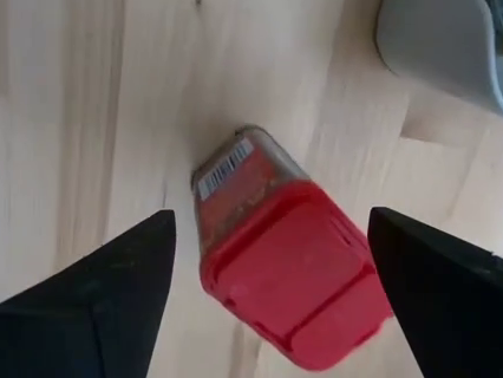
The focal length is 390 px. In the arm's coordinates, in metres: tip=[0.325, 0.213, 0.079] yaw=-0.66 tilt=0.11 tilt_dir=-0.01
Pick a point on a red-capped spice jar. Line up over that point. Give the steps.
Red-capped spice jar: at (283, 262)
Spot straight below the gripper: (269, 225)
Error right in the picture ~ 0.005 m
Error up in the picture ~ -0.013 m
Picture right, in the arm's axes = (cos(yaw), sin(yaw)) = (cos(-0.66), sin(-0.66)) = (0.790, -0.613)
Picture up, in the arm's axes = (-sin(yaw), cos(yaw)) = (0.613, 0.790)
Move = error right * picture right + error up * picture up = 0.005 * (0.790, -0.613) + (-0.013) * (0.613, 0.790) = (-0.004, -0.013) m
Target = tip + move = (0.325, 0.213) + (-0.004, -0.013) = (0.321, 0.200) m
Length of the move = sqrt((-0.004)**2 + (-0.013)**2) = 0.014 m
Lined up before moving (within 0.02 m)? 0.014 < 0.02, so yes
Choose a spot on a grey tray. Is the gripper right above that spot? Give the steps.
Grey tray: at (448, 40)
Spot straight below the gripper: (269, 225)
Error right in the picture ~ 0.060 m
Error up in the picture ~ 0.053 m
Picture right, in the arm's axes = (cos(yaw), sin(yaw)) = (cos(-0.66), sin(-0.66)) = (0.790, -0.613)
Picture up, in the arm's axes = (-sin(yaw), cos(yaw)) = (0.613, 0.790)
Move = error right * picture right + error up * picture up = 0.060 * (0.790, -0.613) + 0.053 * (0.613, 0.790) = (0.080, 0.005) m
Target = tip + move = (0.325, 0.213) + (0.080, 0.005) = (0.405, 0.218) m
Length of the move = sqrt(0.080**2 + 0.005**2) = 0.080 m
Lined up (within 0.02 m)? 0.080 >= 0.02, so no
